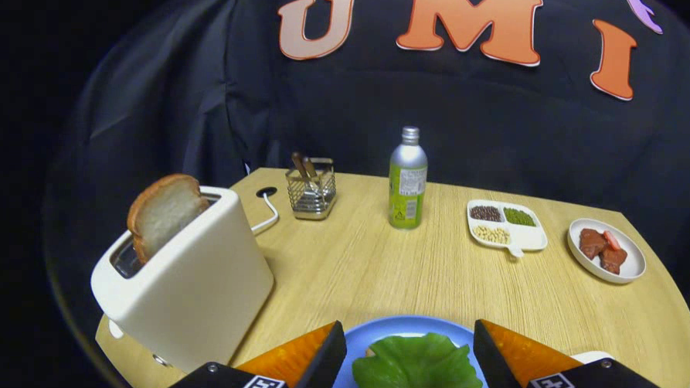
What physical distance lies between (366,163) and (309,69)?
401mm

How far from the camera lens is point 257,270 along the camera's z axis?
281mm

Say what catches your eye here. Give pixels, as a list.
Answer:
- bread slice (164, 212)

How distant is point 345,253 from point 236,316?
0.702 ft

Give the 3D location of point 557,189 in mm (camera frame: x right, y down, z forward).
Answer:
(585, -36, 529)

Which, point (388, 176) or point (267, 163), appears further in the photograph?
point (267, 163)

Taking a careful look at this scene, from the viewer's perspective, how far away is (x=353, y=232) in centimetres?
45.5

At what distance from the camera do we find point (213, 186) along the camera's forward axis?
911mm

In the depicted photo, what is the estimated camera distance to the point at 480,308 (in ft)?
0.863

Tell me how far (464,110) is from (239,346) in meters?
0.707

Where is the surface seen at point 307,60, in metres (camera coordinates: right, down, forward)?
(-0.151, -0.482, 0.695)

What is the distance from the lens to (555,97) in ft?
1.390

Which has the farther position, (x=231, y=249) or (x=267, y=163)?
(x=267, y=163)

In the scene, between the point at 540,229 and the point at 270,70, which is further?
the point at 270,70

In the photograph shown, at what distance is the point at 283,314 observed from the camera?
0.291m

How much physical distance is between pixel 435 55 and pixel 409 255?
21.60 inches

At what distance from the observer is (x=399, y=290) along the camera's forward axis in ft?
1.038

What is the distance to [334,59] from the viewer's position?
65.4cm
